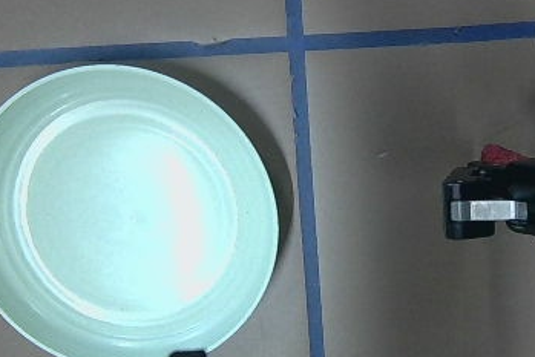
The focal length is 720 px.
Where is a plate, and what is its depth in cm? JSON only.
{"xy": [118, 209], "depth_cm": 46.6}
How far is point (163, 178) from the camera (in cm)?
46.1
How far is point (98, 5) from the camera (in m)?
0.439
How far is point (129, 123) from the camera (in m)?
0.450
